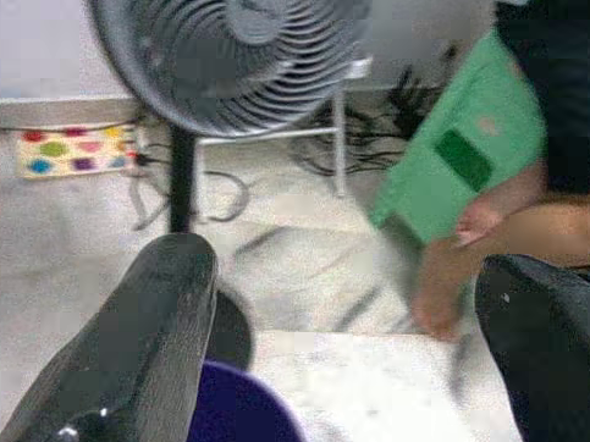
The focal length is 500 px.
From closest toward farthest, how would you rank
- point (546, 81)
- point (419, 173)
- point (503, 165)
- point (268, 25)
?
point (268, 25) < point (546, 81) < point (503, 165) < point (419, 173)

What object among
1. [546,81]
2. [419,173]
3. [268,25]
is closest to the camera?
[268,25]

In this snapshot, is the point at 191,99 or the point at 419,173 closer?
the point at 191,99

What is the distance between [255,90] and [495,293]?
39.9 centimetres

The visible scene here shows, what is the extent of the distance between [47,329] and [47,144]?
473 mm

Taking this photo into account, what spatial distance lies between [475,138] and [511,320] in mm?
948

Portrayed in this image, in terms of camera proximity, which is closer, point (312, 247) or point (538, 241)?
point (538, 241)

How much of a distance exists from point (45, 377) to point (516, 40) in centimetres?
92.1

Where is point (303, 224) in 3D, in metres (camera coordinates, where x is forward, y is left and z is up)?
(1.168, -0.021, -0.007)

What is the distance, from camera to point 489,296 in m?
0.097

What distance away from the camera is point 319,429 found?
0.827 metres

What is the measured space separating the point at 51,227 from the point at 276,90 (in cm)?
69.1

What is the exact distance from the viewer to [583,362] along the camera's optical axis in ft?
0.211

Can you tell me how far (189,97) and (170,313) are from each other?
1.301ft

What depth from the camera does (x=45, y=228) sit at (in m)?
0.974

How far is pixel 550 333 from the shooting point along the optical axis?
0.237ft

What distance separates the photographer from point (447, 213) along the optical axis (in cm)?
103.8

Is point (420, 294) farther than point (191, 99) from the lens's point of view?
Yes

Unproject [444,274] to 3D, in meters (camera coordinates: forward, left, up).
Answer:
(0.959, -0.292, -0.104)

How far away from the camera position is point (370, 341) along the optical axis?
97.3 centimetres

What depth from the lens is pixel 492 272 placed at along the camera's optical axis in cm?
9.5

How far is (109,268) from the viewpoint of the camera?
3.103 ft

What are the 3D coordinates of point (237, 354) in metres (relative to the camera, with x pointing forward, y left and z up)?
(0.874, 0.100, -0.235)
